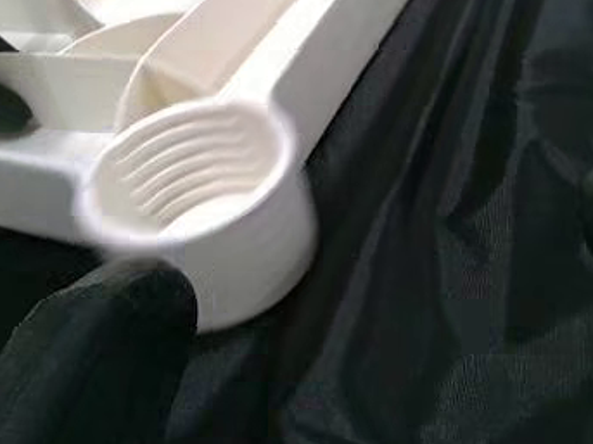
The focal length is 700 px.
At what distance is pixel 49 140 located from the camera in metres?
0.240

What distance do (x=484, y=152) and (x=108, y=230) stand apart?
109 mm

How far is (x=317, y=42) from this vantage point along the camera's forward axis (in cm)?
21.4

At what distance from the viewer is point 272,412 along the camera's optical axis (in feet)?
0.496

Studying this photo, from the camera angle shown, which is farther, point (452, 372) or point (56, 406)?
point (452, 372)

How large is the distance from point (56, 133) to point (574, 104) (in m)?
0.170

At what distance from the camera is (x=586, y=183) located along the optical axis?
0.097 metres

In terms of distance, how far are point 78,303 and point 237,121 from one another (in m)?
0.096

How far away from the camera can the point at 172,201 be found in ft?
0.554

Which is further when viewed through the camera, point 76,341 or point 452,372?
point 452,372

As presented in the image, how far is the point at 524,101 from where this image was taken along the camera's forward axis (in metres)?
0.215

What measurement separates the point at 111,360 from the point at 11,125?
18.8 cm

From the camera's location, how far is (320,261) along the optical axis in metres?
0.179

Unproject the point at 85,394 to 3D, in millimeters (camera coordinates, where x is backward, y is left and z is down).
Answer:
(-70, 20, 17)

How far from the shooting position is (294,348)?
0.161 meters

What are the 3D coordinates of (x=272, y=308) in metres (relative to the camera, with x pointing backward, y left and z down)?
(-0.171, 0.006, 0.021)

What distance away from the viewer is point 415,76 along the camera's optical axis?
0.232 metres

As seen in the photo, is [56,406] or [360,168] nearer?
[56,406]

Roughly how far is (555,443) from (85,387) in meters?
0.097

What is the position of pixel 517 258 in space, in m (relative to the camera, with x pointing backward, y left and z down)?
(-0.169, -0.054, 0.009)

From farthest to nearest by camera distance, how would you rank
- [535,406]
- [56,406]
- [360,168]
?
[360,168], [535,406], [56,406]

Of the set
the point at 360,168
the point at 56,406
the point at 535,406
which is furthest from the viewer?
the point at 360,168
